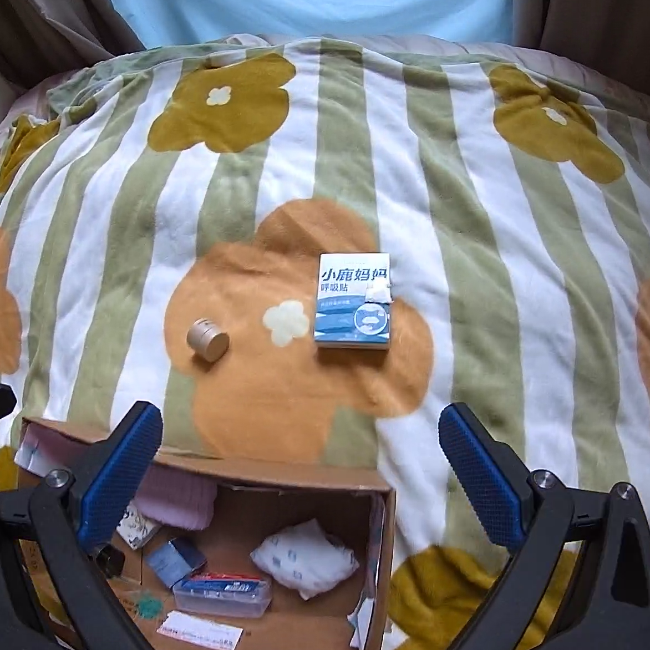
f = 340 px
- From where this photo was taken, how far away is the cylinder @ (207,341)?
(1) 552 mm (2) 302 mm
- (2)
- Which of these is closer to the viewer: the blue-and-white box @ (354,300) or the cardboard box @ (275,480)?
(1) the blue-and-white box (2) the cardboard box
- (2)
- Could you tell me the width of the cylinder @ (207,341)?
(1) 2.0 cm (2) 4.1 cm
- (2)
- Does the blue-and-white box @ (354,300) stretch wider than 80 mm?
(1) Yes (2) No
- (2)
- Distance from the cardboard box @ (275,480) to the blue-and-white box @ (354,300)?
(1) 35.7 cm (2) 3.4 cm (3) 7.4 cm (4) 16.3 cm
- (4)
